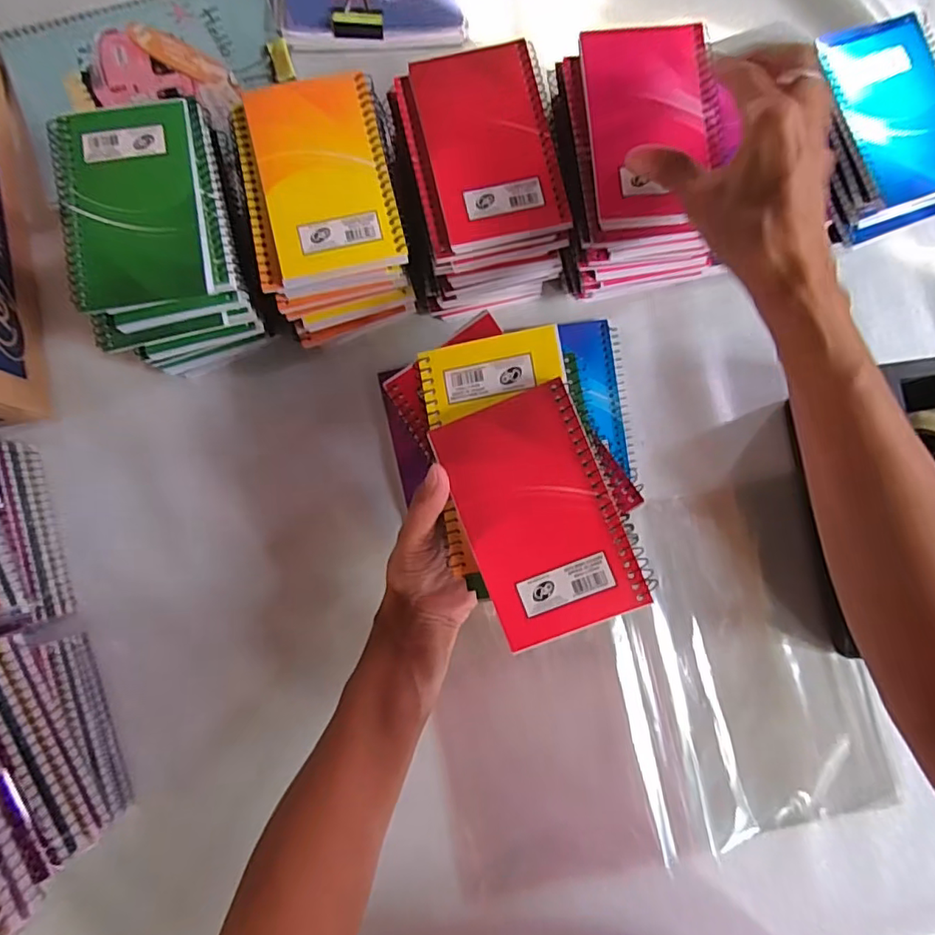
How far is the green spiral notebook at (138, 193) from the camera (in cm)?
35.0
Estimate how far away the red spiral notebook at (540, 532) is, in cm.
30.4
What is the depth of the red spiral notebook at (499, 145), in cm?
36.8
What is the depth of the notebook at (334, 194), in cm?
36.8
